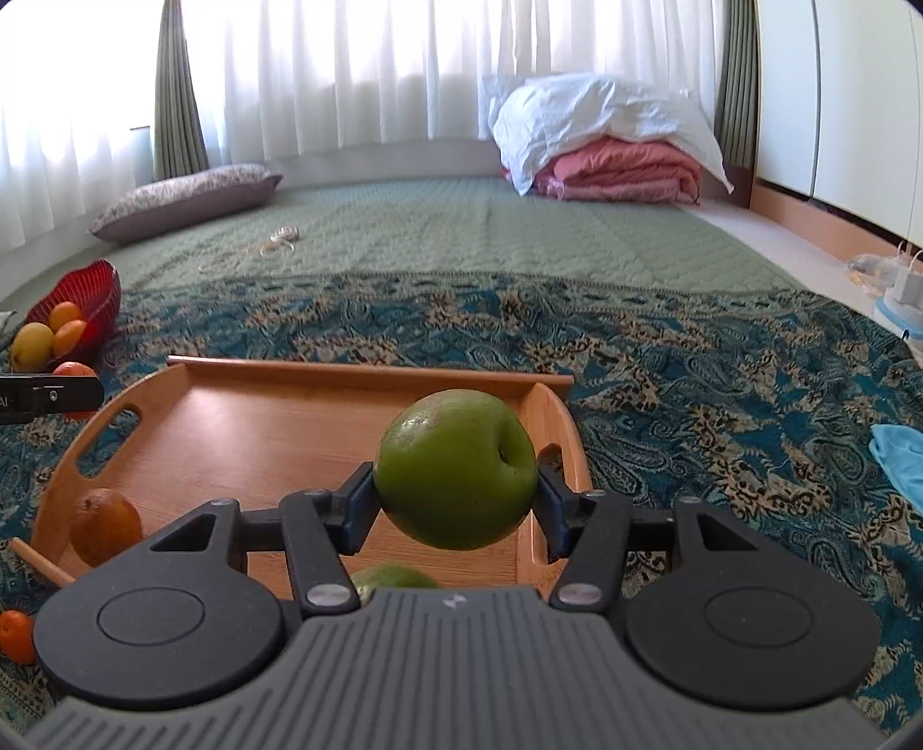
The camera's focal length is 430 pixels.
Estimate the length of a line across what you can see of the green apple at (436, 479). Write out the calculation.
Actual span: about 4.6 cm
Endpoints: (381, 505), (530, 438)
Span in pixels = sqrt((530 - 381)^2 + (505 - 438)^2) = 163 px
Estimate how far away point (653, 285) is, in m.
0.574
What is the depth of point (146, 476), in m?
0.256
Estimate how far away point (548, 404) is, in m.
0.294
